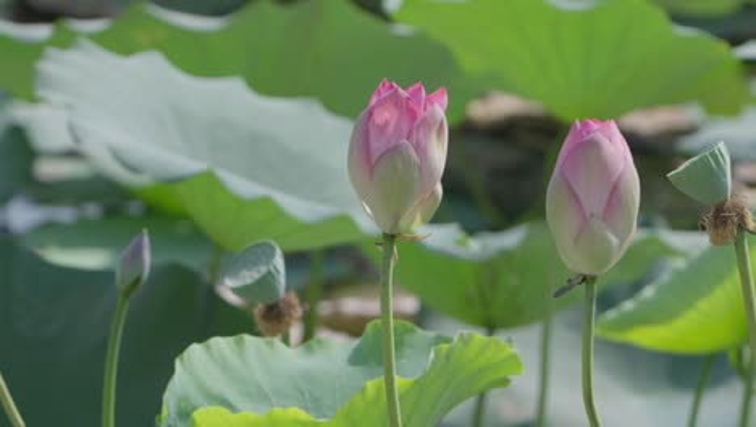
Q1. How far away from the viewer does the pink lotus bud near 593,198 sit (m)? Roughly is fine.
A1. 1.6 meters.

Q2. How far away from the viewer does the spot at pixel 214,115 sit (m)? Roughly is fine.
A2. 2.6 meters.

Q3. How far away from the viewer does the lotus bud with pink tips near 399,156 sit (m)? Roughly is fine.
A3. 1.6 meters.

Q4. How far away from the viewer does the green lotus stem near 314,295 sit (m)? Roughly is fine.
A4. 2.7 meters.

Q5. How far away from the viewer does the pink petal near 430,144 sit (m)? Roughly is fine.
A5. 1.6 meters.

